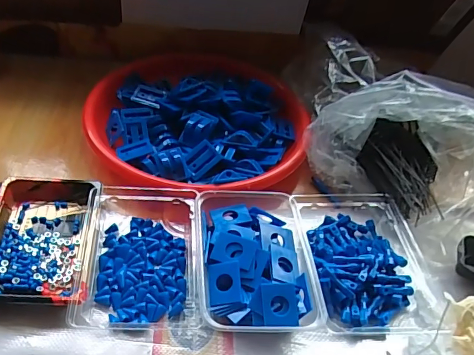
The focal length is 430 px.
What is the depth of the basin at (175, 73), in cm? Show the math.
Opposite edges: (81, 115), (307, 129)
Real span ≈ 31.1 cm
Span in pixels = √((307 - 81)² + (129 - 115)²) = 226 px
Depth = focal length · real span / span in pixels = 430 · 31.1 / 226 = 59.2 cm
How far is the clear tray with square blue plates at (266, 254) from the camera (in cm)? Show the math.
Opposite edges: (259, 192), (259, 331)
Real span ≈ 14.2 cm
Span in pixels = 331 - 192 = 139 px
Depth = focal length · real span / span in pixels = 430 · 14.2 / 139 = 43.9 cm
